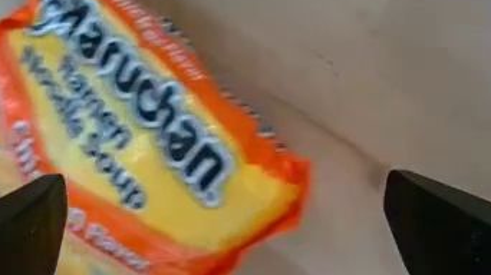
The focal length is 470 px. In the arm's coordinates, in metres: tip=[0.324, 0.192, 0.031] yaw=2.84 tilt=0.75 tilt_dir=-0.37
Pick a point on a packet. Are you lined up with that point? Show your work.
Packet: at (106, 112)
Going straight down, the gripper lands at: (267, 181)
Gap right in the picture: about -0.052 m
Gap up in the picture: about 0.010 m
Picture right, in the arm's axes = (cos(yaw), sin(yaw)) = (cos(2.84), sin(2.84)) = (-0.955, 0.297)
Picture up, in the arm's axes = (-sin(yaw), cos(yaw)) = (-0.297, -0.955)
Move = gap right * picture right + gap up * picture up = -0.052 * (-0.955, 0.297) + 0.010 * (-0.297, -0.955) = (0.047, -0.025) m
Goal = tip + move = (0.324, 0.192) + (0.047, -0.025) = (0.371, 0.167) m
Distance to move = sqrt(0.047^2 + (-0.025)^2) = 0.053 m
Lined up (within 0.02 m)? 0.053 >= 0.02, so no
